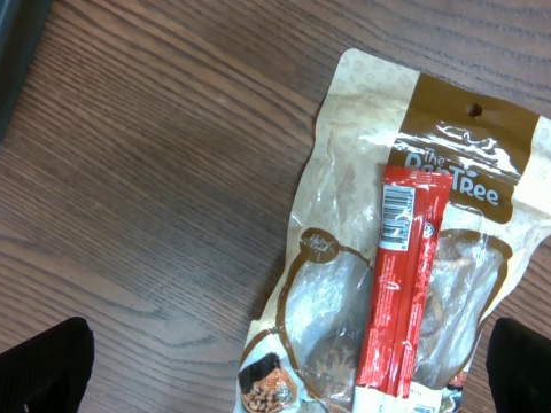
Prompt: How much more distant from the viewpoint is pixel <26, 329> than pixel <414, 232> in cm?
Response: Around 7.3 cm.

Prompt: For this image, determine the depth of pixel <48, 69>. Measure in cm.
Response: Around 21.8 cm.

Prompt: Work out how far pixel <249, 43> is from the camera's viewpoint. Measure in cm.
Response: Around 20.7 cm.

